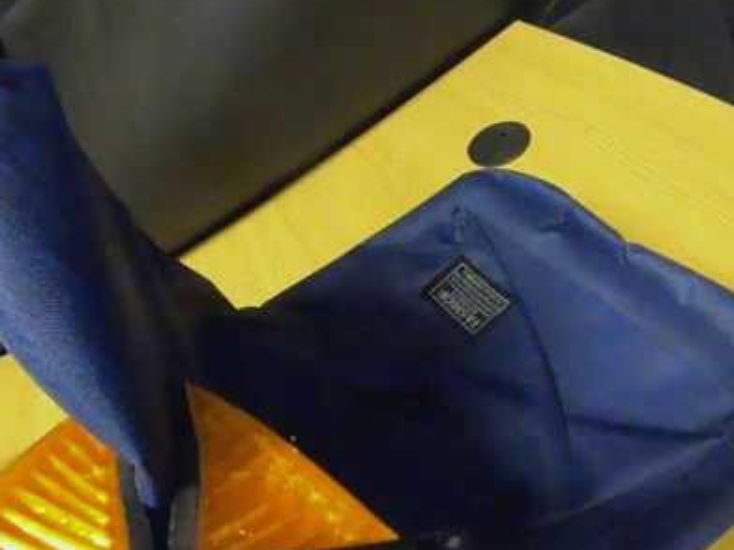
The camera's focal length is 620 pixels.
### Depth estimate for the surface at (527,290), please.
29.4 cm

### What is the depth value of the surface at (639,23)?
49.5 cm

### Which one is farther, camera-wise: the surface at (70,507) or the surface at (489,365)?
the surface at (489,365)

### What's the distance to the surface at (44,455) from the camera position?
9.8 cm

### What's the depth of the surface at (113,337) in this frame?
9.6 cm

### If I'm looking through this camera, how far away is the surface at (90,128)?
39.8 cm

